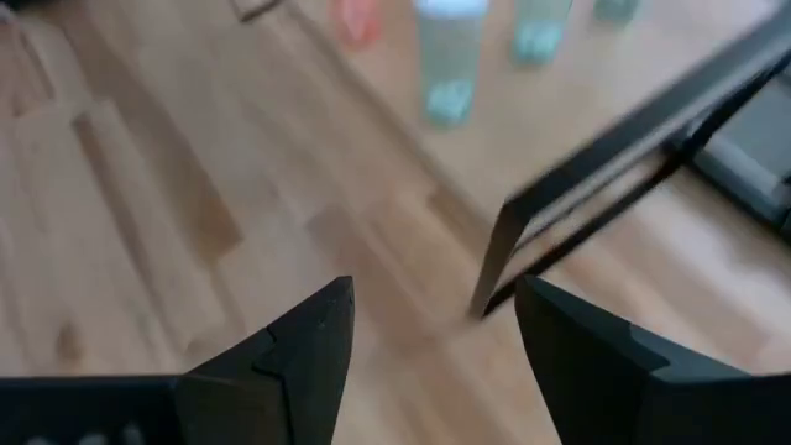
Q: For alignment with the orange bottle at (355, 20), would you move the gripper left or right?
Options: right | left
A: left
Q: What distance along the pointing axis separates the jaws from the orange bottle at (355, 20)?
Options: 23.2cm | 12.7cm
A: 12.7cm
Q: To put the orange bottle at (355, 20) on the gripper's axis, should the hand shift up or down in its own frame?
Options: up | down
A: up
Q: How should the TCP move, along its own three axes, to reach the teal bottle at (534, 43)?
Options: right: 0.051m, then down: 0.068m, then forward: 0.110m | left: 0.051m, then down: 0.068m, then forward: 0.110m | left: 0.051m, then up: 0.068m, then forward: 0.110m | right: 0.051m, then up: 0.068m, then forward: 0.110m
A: right: 0.051m, then up: 0.068m, then forward: 0.110m
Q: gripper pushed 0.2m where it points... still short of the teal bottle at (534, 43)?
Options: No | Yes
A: No
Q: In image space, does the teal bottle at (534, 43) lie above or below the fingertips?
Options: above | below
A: above
